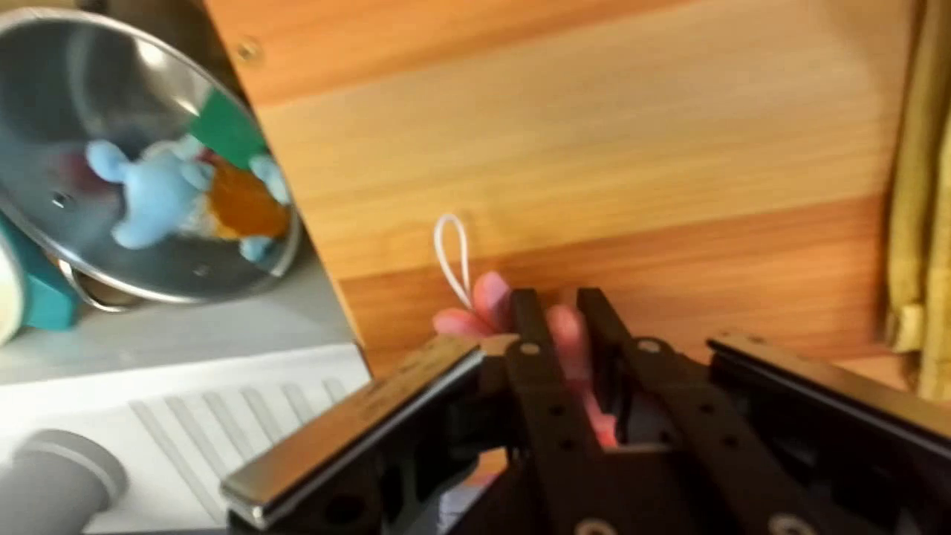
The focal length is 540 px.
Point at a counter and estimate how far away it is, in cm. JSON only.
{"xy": [594, 141], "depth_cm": 15.3}
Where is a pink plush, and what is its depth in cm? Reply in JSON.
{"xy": [567, 338], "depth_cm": 15.1}
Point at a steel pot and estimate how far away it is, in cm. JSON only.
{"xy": [41, 96], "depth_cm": 22.7}
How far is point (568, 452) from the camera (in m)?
0.09
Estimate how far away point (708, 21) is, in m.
0.13
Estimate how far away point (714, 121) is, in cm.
14.6
